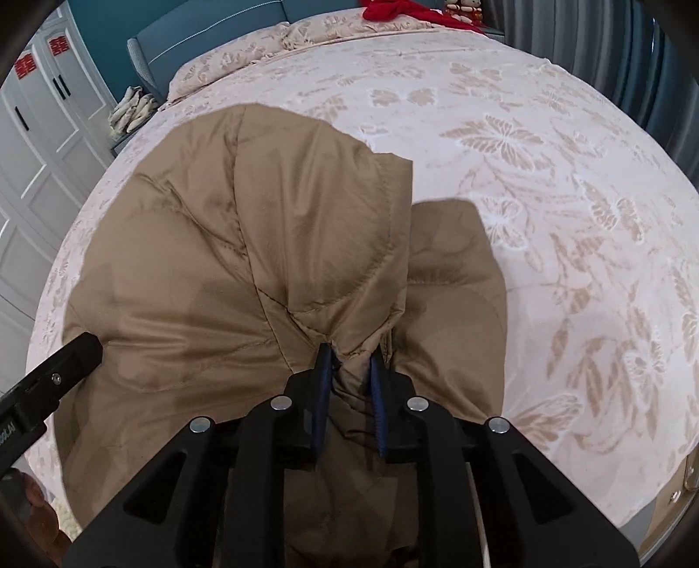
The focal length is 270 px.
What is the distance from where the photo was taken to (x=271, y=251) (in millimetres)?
102

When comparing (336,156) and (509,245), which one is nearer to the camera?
(336,156)

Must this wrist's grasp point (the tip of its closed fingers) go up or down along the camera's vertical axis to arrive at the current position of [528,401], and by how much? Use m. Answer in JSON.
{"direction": "down", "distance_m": 0.035}

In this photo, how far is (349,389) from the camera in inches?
4.12

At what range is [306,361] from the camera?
0.361ft

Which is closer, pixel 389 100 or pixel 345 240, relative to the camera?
pixel 345 240

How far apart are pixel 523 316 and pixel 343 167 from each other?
0.148m

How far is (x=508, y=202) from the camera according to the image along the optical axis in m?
0.205

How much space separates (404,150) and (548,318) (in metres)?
0.222

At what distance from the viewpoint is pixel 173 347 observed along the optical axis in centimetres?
9.3

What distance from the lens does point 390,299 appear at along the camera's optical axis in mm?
101

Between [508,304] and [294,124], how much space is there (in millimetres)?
168

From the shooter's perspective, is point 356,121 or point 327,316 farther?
point 356,121

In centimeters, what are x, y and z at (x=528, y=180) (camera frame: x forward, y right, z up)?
(21.6, 18.4, 10.6)

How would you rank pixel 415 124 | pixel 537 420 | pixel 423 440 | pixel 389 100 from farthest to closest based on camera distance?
pixel 389 100 → pixel 415 124 → pixel 537 420 → pixel 423 440

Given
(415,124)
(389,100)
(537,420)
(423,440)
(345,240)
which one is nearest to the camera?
(423,440)

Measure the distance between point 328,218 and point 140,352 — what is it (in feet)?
0.330

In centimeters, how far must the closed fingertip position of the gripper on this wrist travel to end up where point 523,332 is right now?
11.4

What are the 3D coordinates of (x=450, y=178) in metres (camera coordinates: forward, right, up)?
(0.233, 0.098, 0.102)

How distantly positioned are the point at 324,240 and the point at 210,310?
0.055 meters

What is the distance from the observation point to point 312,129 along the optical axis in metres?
0.102

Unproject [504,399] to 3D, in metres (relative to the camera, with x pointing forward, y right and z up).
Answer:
(0.130, 0.092, -0.069)

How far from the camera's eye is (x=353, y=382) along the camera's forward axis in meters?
0.104

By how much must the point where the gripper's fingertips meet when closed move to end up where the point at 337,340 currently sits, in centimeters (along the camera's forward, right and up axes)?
(-2.5, -0.6, 1.4)

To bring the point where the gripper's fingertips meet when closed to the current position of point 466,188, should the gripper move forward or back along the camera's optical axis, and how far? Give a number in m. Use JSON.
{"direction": "forward", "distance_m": 0.093}

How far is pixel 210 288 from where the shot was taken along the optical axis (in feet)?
0.329

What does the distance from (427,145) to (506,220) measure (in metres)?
0.133
